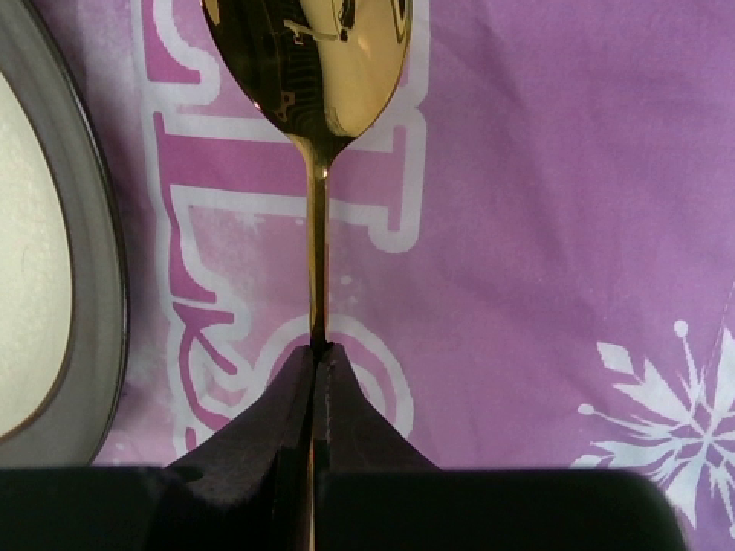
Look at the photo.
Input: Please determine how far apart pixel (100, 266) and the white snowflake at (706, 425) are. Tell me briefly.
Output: Close to 16.1 cm.
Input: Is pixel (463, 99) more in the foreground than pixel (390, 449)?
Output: nope
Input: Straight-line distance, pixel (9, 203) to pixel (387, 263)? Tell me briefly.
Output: Best guess: 11.2 cm.
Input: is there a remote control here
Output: nope
